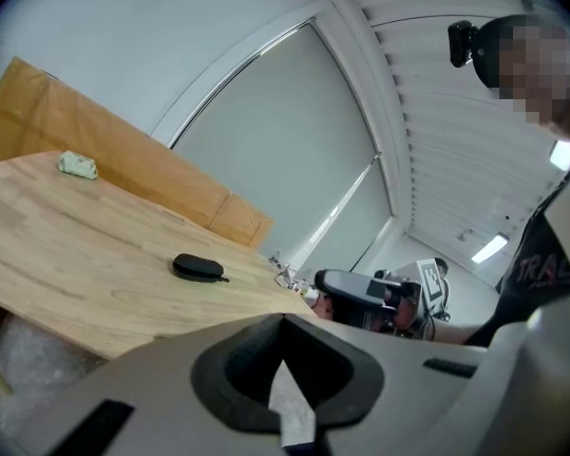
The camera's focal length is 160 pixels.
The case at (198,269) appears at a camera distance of 1.3 ft.
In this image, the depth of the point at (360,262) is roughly 10.1 ft.
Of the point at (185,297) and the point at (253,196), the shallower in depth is the point at (185,297).
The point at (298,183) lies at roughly 4.6 ft from the camera.
